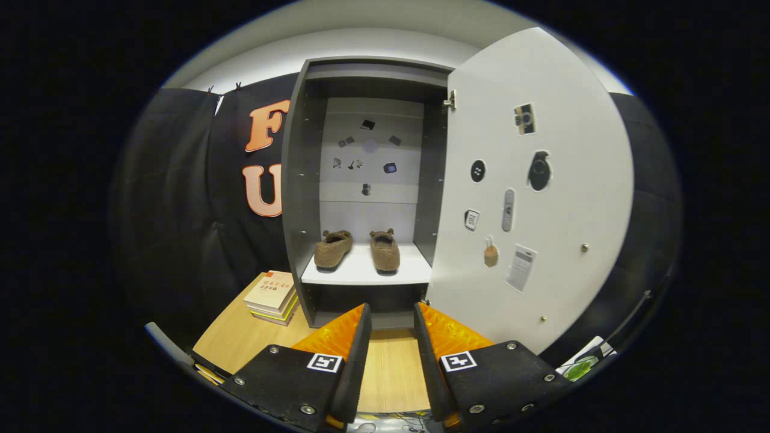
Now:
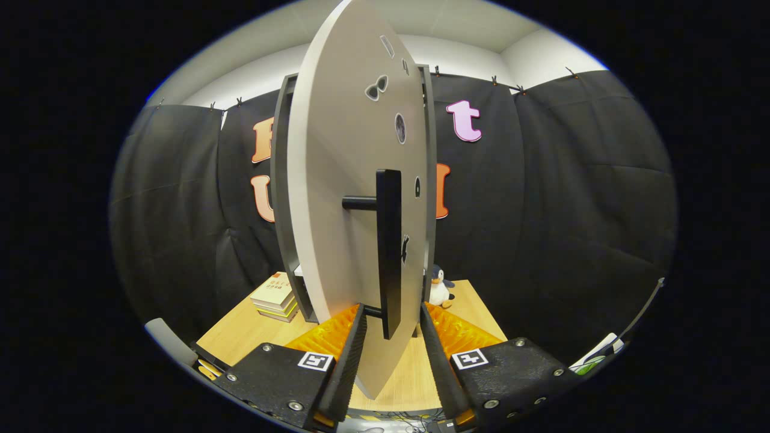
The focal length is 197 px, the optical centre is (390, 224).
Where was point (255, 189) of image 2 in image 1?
[246, 180]
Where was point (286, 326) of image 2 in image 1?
[284, 330]
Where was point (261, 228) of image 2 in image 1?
[251, 223]
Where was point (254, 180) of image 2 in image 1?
[246, 170]
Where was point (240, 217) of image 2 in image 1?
[228, 210]
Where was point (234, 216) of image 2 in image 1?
[223, 209]
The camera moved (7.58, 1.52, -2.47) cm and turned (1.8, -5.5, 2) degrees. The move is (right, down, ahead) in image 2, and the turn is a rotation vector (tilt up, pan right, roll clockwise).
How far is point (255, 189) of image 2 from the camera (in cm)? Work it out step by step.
In image 1: (246, 180)
Lens distortion: too large to triangulate
Estimated depth ≈ 76.9 cm
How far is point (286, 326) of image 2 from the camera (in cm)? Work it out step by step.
In image 1: (284, 330)
Lens distortion: too large to triangulate
Estimated depth ≈ 53.9 cm
